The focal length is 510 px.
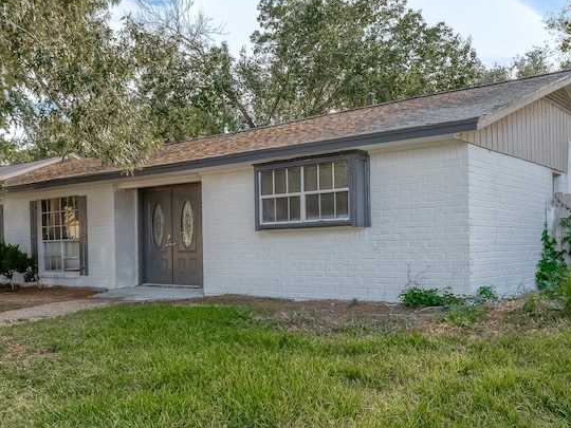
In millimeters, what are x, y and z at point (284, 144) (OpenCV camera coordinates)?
(-8, -1108, 8159)

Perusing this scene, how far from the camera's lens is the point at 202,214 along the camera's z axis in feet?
31.8

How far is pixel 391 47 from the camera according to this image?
66.3 feet

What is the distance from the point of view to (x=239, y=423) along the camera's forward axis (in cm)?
299

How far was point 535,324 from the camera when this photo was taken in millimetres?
5140

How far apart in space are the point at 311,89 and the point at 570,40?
9.33 metres

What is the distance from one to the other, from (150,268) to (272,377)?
314 inches

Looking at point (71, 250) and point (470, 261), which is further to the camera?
point (71, 250)

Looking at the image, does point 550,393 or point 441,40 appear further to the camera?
point 441,40

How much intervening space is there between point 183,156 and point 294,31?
12377mm

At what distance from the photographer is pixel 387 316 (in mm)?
6028

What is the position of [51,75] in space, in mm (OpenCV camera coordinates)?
(-3426, -2027, 7538)

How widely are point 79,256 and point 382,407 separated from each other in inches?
383

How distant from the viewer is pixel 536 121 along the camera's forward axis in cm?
907

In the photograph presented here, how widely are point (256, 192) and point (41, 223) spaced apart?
6.44m

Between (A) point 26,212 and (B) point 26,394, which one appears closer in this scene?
(B) point 26,394

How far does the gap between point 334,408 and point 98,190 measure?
30.2 feet

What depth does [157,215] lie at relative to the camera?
1099 cm

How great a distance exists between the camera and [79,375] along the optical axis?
157 inches

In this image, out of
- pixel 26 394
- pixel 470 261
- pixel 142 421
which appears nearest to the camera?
pixel 142 421

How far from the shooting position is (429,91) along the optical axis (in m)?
20.8

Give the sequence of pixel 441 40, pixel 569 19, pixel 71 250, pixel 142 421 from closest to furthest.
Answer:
pixel 142 421
pixel 71 250
pixel 569 19
pixel 441 40

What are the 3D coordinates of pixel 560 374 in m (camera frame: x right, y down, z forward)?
(1.91, 1.12, 3.56)
